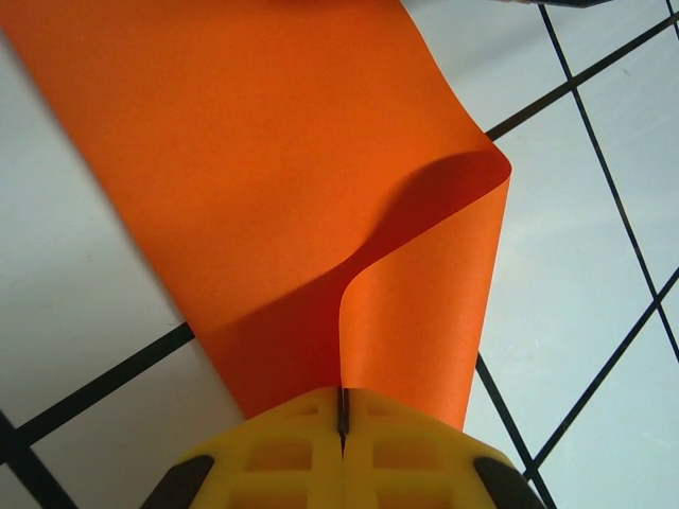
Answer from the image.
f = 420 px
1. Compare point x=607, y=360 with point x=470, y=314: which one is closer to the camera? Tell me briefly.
The closer one is point x=470, y=314.
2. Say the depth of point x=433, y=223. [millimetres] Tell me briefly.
Somewhere near 107mm.
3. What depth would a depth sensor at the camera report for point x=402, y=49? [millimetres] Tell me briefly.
I'd estimate 115mm.
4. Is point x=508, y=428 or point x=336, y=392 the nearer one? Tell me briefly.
Point x=336, y=392 sits closer.
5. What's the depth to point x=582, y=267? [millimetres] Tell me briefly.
Depth: 156mm.
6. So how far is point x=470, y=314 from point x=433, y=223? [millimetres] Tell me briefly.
26mm
